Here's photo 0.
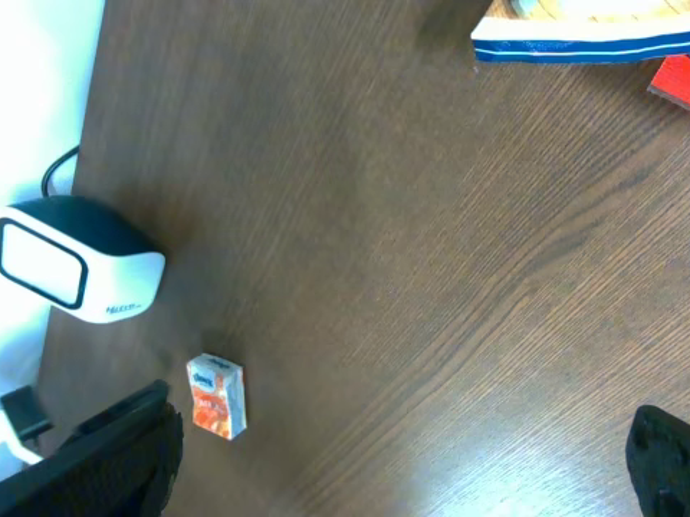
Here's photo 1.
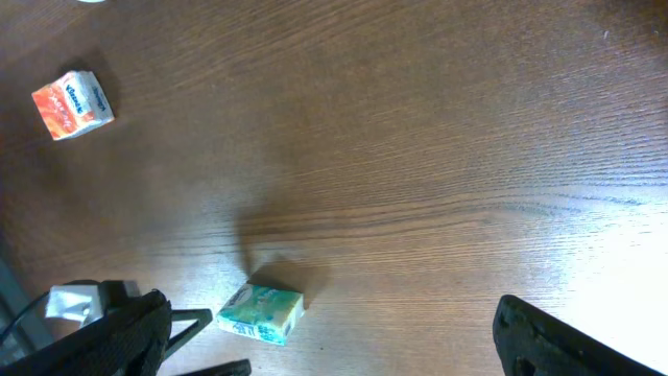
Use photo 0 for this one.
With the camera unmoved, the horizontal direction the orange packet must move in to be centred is right.
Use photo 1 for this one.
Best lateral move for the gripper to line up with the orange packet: left.
